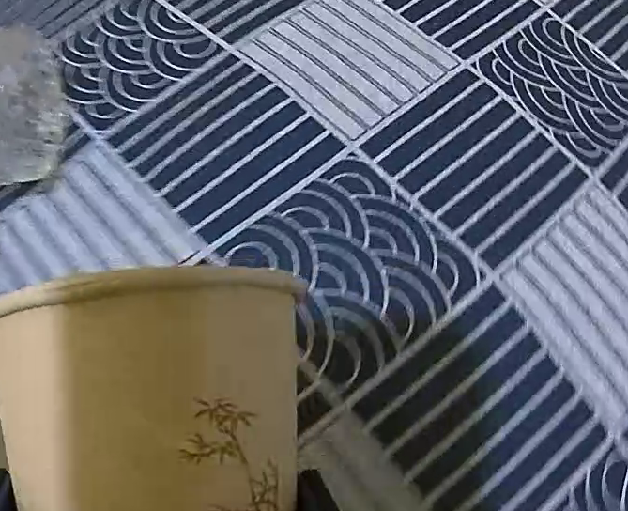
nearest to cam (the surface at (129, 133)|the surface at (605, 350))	the surface at (605, 350)
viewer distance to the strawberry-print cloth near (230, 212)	not found
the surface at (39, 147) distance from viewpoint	218 mm
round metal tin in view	no
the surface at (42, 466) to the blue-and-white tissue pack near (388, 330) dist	not in the image
